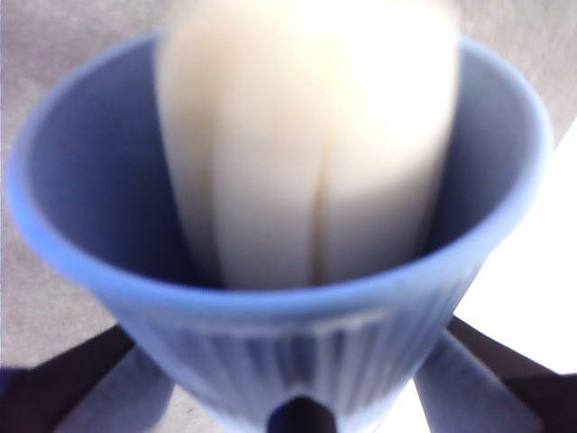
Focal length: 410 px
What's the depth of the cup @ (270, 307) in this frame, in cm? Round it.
Approximately 5 cm.

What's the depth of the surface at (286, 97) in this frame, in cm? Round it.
Approximately 12 cm.

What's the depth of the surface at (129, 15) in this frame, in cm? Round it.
Approximately 15 cm.

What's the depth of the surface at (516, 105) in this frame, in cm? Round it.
Approximately 7 cm.

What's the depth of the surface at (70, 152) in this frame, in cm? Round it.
Approximately 8 cm.

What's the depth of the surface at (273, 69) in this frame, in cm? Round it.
Approximately 12 cm.

